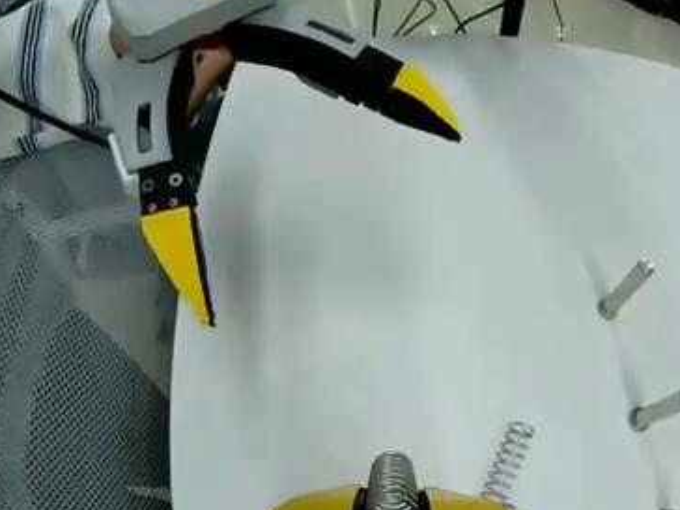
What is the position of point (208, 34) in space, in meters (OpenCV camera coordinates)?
(-0.071, -0.118, 0.178)

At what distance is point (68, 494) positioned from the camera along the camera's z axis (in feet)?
0.540

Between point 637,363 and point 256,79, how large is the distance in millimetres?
482

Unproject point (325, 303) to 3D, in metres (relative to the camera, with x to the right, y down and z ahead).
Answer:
(-0.009, 0.031, 0.257)

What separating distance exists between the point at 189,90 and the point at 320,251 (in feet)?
0.482

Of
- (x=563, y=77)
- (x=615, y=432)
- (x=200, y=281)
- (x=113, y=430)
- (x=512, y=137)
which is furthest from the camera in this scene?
(x=563, y=77)

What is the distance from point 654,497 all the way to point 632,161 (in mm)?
313

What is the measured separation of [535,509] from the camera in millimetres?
166

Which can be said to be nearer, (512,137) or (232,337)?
(232,337)

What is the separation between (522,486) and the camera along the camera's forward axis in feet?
0.573

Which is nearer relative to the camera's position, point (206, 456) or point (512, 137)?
point (206, 456)

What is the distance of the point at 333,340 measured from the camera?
0.241 metres

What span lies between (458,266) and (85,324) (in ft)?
0.873

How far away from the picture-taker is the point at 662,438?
0.171m

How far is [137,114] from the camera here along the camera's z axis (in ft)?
0.497

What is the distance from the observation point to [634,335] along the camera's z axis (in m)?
0.215

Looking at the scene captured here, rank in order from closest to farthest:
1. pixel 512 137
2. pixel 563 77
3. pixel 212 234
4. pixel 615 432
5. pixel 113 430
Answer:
pixel 615 432 < pixel 113 430 < pixel 212 234 < pixel 512 137 < pixel 563 77

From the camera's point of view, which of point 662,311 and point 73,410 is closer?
point 73,410

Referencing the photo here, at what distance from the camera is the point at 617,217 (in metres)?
0.274

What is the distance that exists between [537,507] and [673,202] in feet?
1.018

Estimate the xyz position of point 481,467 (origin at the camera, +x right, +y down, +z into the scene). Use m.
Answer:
(0.077, 0.116, 0.185)

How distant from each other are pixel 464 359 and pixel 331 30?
204mm

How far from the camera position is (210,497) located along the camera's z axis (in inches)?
7.61
